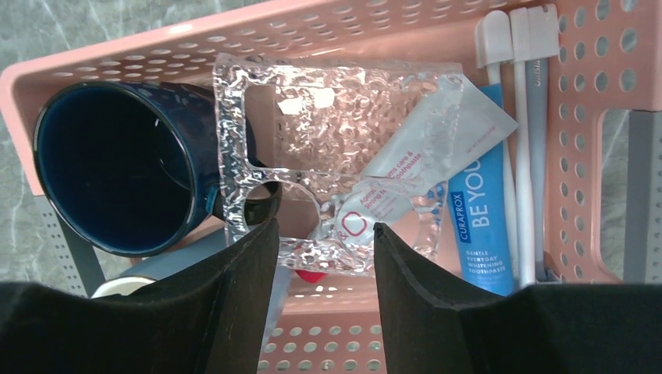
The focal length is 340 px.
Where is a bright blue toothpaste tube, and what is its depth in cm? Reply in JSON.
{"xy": [476, 206], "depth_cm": 19.8}
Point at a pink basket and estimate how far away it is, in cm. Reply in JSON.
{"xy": [327, 336], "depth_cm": 23.8}
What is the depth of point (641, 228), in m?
0.135
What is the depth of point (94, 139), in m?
0.188
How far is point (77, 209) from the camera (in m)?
0.181
